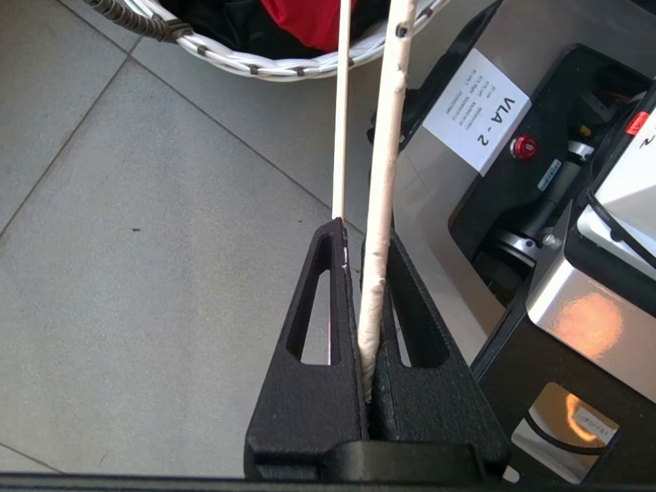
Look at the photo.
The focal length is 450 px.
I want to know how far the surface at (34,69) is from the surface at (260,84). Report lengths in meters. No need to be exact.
Close to 0.31 meters.
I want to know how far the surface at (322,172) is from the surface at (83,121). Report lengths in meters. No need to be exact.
Close to 0.36 meters.
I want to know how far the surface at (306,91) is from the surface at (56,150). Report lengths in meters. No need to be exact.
Close to 0.38 meters.
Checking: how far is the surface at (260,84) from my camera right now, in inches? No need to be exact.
It's 27 inches away.
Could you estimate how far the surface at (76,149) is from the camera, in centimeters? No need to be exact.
Roughly 63 centimeters.
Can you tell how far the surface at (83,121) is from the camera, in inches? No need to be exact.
Around 24 inches.
